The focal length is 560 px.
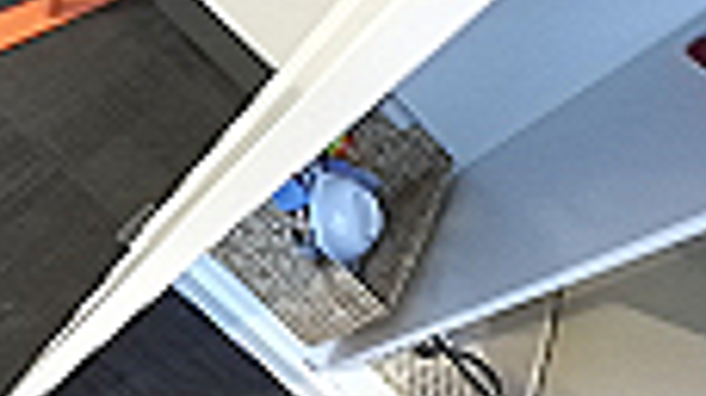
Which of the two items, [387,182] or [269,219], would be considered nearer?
[269,219]

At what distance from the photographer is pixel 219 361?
0.931 m

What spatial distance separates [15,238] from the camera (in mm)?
799

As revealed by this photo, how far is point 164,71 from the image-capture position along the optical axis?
1133mm

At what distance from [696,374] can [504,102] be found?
0.526 m

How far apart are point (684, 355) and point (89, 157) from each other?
1.038 m

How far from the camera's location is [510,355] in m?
1.109

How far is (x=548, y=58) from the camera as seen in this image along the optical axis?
960mm

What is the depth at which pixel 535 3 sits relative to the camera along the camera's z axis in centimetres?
91.4

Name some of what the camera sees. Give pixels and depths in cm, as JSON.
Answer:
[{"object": "woven basket", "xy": [405, 238], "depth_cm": 99.8}]

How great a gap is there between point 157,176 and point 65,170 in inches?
6.60

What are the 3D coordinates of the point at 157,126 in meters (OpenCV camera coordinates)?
(-0.384, -0.140, 1.060)

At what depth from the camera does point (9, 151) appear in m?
0.847

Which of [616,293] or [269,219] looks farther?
[616,293]

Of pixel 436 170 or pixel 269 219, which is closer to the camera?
pixel 269 219

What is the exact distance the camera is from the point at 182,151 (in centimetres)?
107.6

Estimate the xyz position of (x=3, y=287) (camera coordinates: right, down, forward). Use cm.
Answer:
(-50.9, 13.1, 75.8)

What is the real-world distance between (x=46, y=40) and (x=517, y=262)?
0.900m
